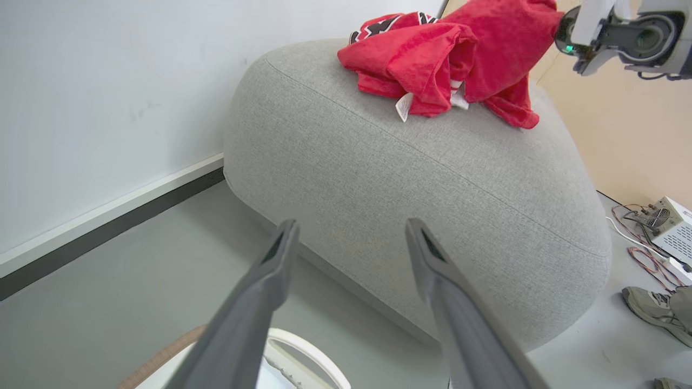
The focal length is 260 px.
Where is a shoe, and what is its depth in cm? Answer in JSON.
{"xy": [638, 300], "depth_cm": 72.1}
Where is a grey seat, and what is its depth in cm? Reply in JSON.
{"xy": [339, 168], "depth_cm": 32.4}
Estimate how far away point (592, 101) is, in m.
1.142
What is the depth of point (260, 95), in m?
0.346
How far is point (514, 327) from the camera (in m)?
0.312
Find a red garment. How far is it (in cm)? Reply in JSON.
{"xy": [479, 47], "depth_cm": 29.8}
